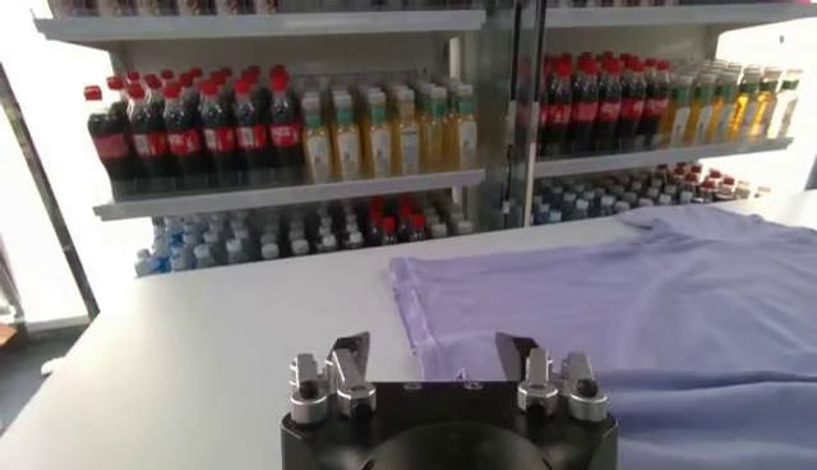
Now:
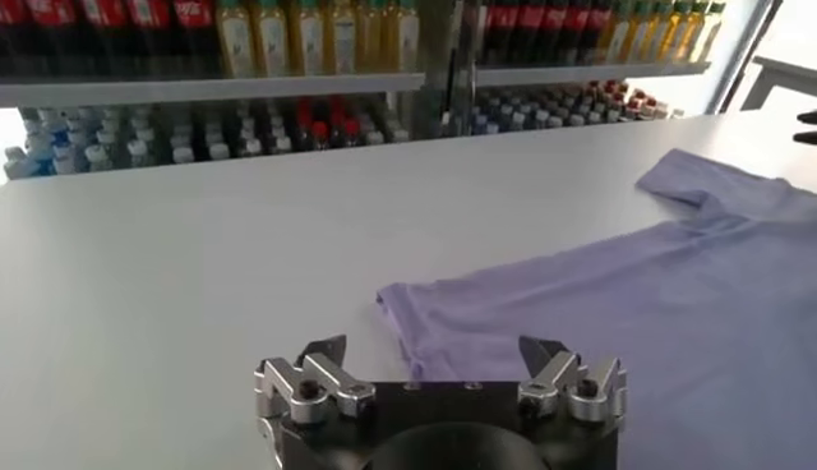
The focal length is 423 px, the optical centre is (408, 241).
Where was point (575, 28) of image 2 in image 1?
[632, 118]
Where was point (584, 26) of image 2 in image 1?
[641, 115]
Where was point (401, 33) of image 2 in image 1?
[460, 136]
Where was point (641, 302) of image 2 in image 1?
[687, 391]
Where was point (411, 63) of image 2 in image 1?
[471, 161]
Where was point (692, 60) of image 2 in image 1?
[770, 137]
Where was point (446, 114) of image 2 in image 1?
[506, 204]
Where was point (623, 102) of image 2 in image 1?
[697, 183]
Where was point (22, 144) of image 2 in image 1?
[149, 246]
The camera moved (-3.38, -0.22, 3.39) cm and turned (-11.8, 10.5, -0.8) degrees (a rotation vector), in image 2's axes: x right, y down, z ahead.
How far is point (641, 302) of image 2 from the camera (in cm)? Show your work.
Same point in image 1: (687, 391)
Lens distortion: small
With the camera's turn undone = (687, 391) rotated by (11.8, -10.5, 0.8) degrees = (576, 292)
Shift in x = 576 − 641 = -65 px
Pixels from centre = 576 − 408 = 168 px
Depth = (focal length × move right − pixels from centre × move ahead) / shift = (423 × (-3.38) − 168 × 3.39) / (-65) = (-1429.74 − 569.52) / (-65) = -1999.26 / (-65) = 30.8 cm
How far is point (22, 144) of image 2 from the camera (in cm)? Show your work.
Same point in image 1: (149, 246)
Lens distortion: small
With the camera's turn undone = (149, 246) rotated by (11.8, -10.5, 0.8) degrees = (20, 147)
Shift in y = 147 − 144 = 3 px, too small to triangulate
Depth ≈ 88.5 cm
